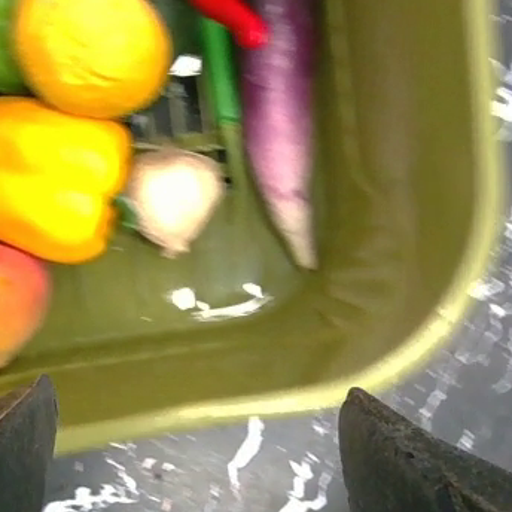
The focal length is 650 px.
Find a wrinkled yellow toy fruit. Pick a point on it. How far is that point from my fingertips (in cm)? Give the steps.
Where the fingertips would meet: pixel (194, 400), depth: about 14.9 cm
Wrinkled yellow toy fruit: pixel (90, 29), depth: about 23.9 cm
Forward = object depth - fingertip depth = 23.9 - 14.9 = 9.0 cm
Right of the fingertips: about -4.0 cm
Down from the fingertips: about -12.7 cm
Total distance = sqrt(forward^2 + right^2 + down^2) = sqrt(9.0^2 + (-4.0)^2 + (-12.7)^2) = 16.1 cm
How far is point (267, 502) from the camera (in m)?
0.397
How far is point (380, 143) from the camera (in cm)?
29.1
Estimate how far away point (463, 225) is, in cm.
22.7
